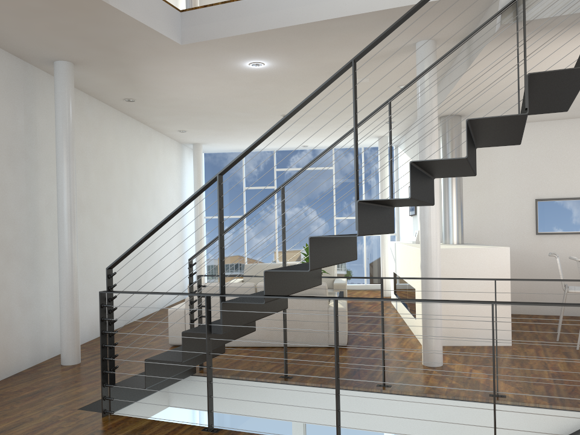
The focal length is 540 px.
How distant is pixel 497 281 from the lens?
4.57 metres

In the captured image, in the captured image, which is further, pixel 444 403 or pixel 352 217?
pixel 352 217

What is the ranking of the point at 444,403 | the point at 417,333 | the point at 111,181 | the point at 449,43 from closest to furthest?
the point at 444,403 < the point at 449,43 < the point at 417,333 < the point at 111,181

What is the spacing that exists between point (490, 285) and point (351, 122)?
3.12 metres

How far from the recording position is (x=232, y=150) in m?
9.12

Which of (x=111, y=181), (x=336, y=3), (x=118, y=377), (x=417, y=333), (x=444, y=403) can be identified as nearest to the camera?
(x=444, y=403)

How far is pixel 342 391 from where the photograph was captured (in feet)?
11.4

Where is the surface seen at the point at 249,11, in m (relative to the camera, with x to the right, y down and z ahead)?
(-0.28, -1.43, 3.75)

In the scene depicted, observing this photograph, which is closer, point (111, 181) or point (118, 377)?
point (118, 377)

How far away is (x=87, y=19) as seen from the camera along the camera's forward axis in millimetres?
3449

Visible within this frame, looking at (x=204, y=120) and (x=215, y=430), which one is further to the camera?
(x=204, y=120)

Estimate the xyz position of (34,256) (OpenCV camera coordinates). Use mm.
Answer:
(-2043, 309, 4264)

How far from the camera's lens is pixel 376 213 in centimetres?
288

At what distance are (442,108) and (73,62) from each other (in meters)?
3.38

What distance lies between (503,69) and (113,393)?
11.5 ft

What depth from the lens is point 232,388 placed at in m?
3.77

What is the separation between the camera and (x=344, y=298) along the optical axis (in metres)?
2.47

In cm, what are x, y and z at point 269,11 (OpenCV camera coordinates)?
(-14, -140, 370)

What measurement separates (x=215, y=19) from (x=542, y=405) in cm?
328

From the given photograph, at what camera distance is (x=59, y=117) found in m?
4.23

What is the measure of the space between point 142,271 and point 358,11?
431 centimetres

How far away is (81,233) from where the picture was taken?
16.5ft

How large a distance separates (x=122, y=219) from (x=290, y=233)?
3.73 m
